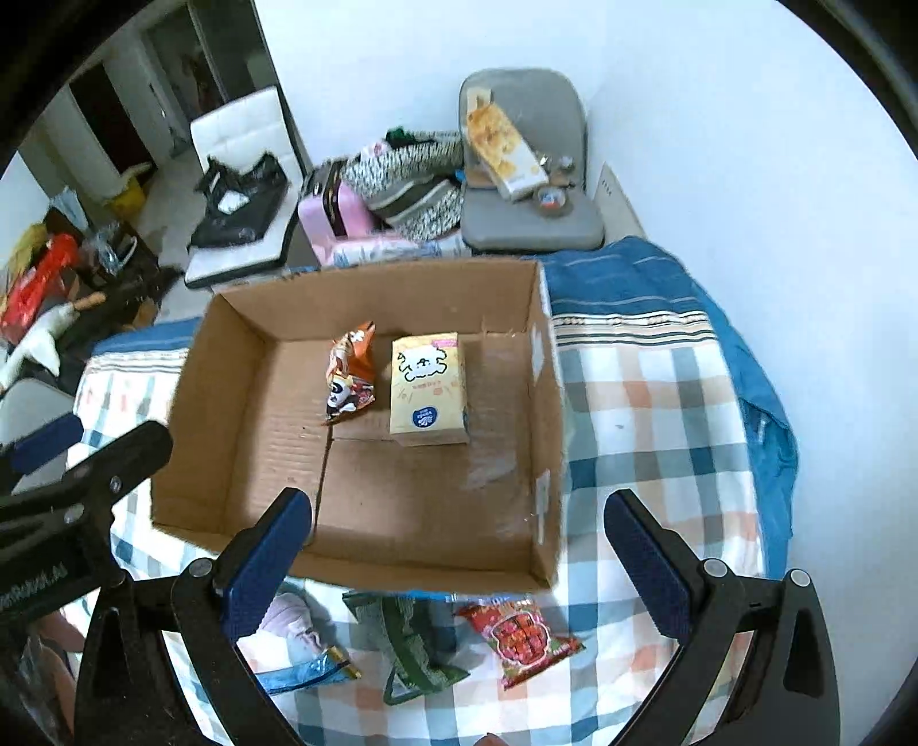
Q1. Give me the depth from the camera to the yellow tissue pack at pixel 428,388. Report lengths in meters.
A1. Approximately 0.292 m.

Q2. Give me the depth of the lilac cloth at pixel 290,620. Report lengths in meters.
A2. Approximately 0.249 m.

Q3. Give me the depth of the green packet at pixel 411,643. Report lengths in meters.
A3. Approximately 0.223 m.

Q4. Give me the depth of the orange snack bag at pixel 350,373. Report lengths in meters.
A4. Approximately 0.320 m.

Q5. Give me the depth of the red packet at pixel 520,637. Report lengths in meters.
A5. Approximately 0.241 m.

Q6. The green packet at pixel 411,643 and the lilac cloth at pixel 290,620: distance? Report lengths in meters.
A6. Approximately 0.122 m.

